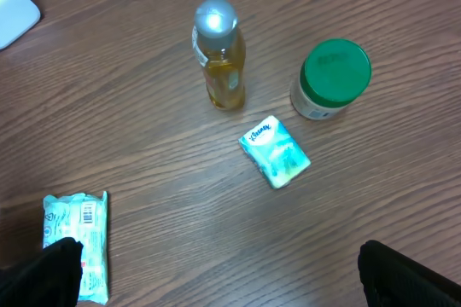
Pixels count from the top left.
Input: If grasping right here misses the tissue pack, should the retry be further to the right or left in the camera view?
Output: right
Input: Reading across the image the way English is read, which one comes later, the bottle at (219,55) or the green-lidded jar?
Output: the green-lidded jar
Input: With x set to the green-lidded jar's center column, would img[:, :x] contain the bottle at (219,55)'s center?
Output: yes
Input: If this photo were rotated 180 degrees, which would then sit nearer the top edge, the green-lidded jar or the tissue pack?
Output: the tissue pack
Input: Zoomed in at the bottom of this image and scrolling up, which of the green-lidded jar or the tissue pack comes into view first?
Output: the tissue pack
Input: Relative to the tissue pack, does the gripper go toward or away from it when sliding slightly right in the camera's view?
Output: toward
